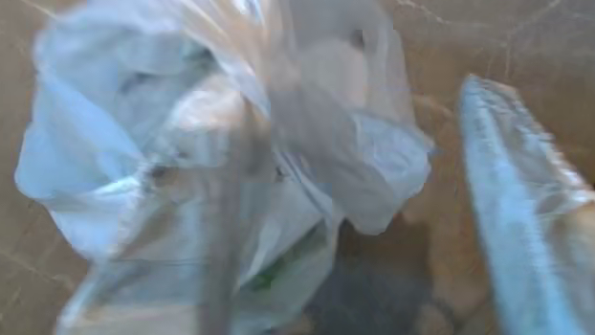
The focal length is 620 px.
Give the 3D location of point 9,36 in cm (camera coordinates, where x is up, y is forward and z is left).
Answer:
(10.2, 47.7, 22.5)

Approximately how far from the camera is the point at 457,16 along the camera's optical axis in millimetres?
511

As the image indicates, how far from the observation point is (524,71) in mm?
524

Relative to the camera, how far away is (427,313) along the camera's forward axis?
0.543 metres

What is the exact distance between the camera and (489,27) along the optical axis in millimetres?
515

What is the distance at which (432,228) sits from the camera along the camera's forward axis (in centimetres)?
53.4

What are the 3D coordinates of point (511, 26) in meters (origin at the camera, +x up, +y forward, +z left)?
(0.120, 0.517, -0.180)

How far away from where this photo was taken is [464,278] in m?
0.543

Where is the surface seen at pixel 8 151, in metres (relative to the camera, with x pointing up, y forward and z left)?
(0.013, 0.488, 0.228)

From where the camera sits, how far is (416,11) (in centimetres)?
50.7

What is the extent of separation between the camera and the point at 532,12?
0.517m

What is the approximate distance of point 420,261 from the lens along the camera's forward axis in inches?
21.12
